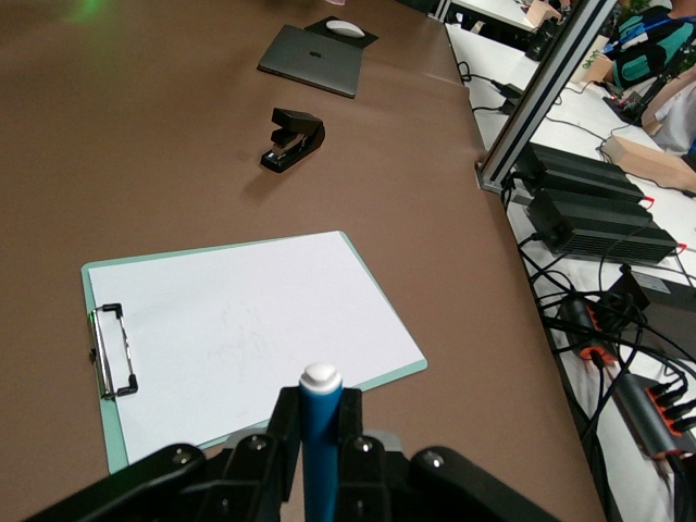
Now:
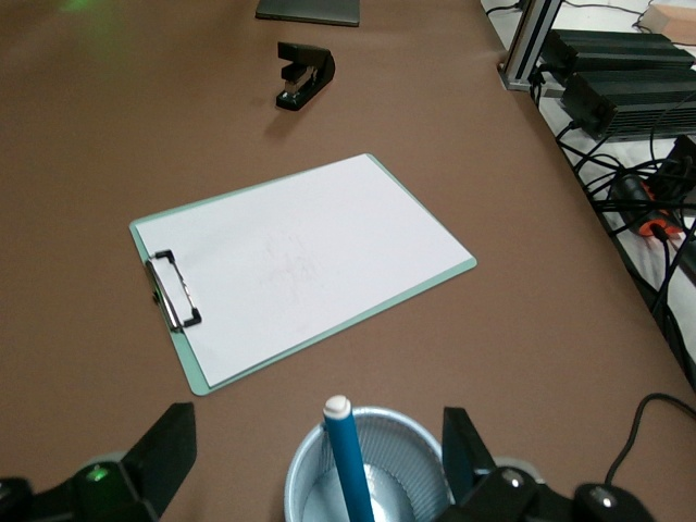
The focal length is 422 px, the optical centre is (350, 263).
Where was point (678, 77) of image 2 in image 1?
[628, 210]
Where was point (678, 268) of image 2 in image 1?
[610, 398]
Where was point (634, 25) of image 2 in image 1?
[597, 149]
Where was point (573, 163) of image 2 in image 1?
[530, 274]
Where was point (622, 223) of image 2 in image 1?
[566, 343]
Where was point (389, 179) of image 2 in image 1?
[357, 263]
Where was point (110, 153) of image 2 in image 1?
[78, 183]
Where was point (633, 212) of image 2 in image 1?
[577, 336]
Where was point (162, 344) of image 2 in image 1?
[88, 411]
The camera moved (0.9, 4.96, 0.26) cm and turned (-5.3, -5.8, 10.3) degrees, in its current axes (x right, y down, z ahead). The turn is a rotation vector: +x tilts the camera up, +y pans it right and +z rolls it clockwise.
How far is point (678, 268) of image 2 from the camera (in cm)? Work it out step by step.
In image 1: (610, 398)
Lens distortion: small
Corrected for the turn = (610, 398) rotated by (5.3, 5.8, -10.3) degrees = (685, 310)
Parallax in y = 310 - 268 = 42 px
Pixels from centre = 310 - 263 = 47 px
Depth = (focal length * move down - pixels from centre * move ahead) / parallax = (422 * 4.96 - 47 * 0.26) / 42 = (2093.12 - 12.22) / 42 = 2080.9 / 42 = 49.5 cm
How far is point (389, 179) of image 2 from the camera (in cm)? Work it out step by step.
In image 1: (357, 263)
Lens distortion: small
Corrected for the turn = (357, 263) rotated by (5.3, 5.8, -10.3) degrees = (396, 219)
Parallax in y = 219 - 179 = 40 px
Pixels from centre = 219 - 263 = -44 px
Depth = (focal length * move down - pixels from centre * move ahead) / parallax = (422 * 4.96 - (-44) * 0.26) / 40 = (2093.12 - (-11.44)) / 40 = 2104.56 / 40 = 52.6 cm
